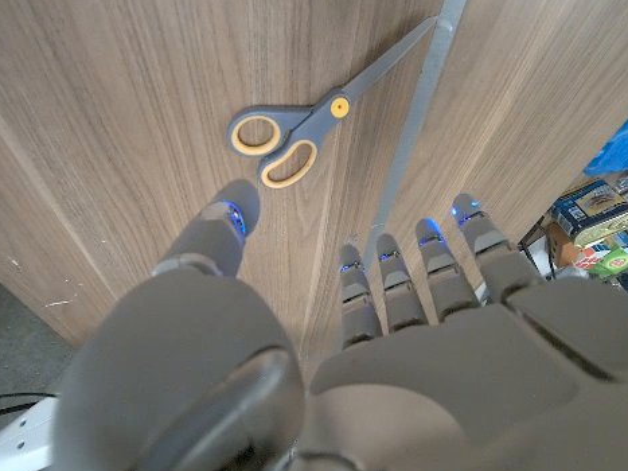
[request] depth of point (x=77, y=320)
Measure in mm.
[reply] 459 millimetres.
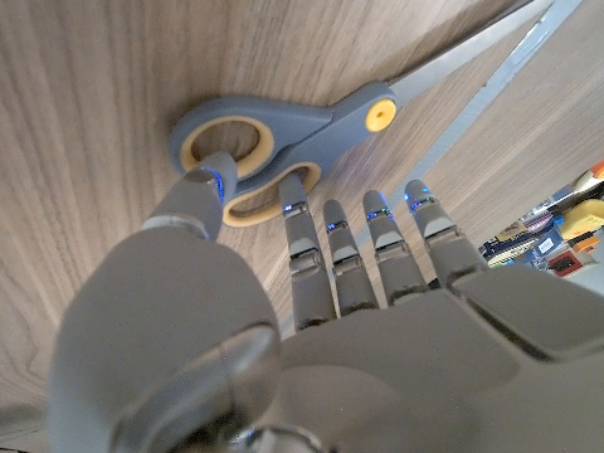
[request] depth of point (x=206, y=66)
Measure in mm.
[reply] 114 millimetres.
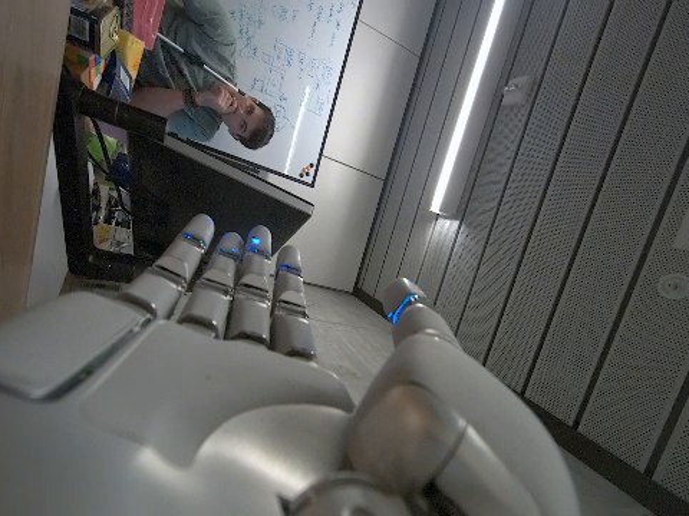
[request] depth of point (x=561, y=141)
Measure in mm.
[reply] 1483 millimetres.
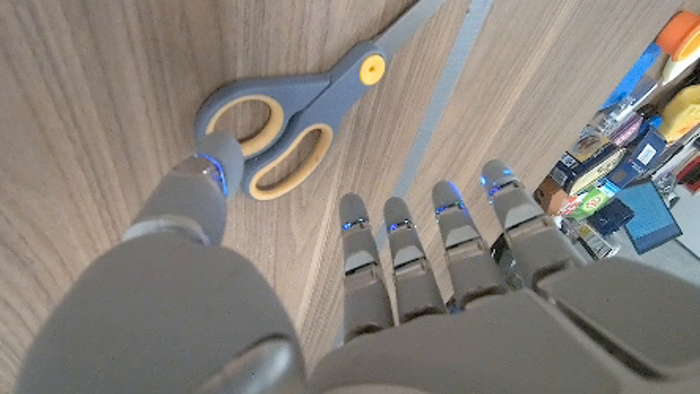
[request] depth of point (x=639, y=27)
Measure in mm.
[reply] 352 millimetres.
